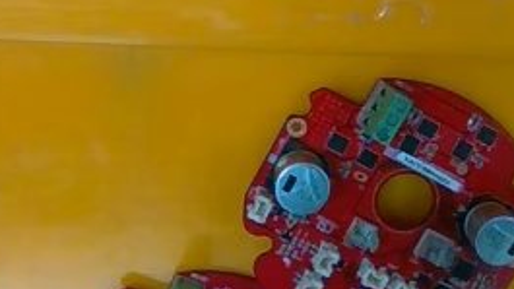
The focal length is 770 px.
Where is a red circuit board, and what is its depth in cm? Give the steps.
Pixel: (346, 274)
Endpoints: (270, 153), (511, 282)
Size in pixels = √((511 - 270)² + (282 - 153)²) = 273 px
Physical size ≈ 9.1 cm
Depth = focal length · physical size / size in pixels = 770 · 9.1 / 273 = 25.7 cm
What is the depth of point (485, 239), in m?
0.23
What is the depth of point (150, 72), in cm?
23.4
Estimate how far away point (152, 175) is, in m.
0.25
